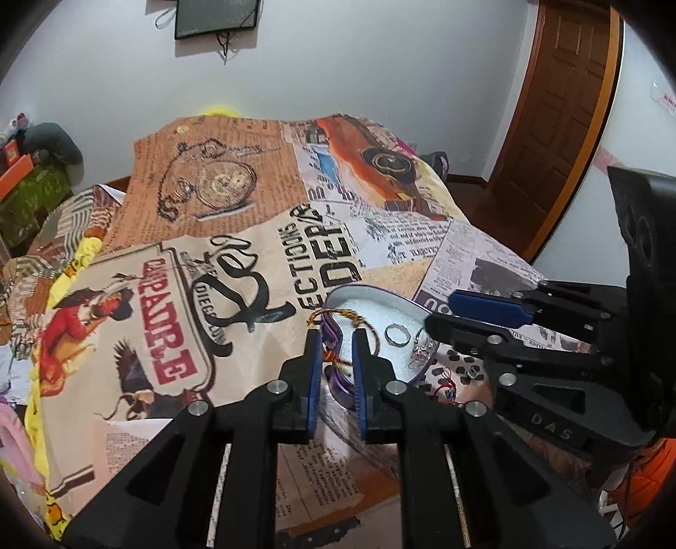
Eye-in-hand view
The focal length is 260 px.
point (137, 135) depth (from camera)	92.3 cm
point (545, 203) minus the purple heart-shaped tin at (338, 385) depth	121.1 cm
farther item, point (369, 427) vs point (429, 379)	point (429, 379)
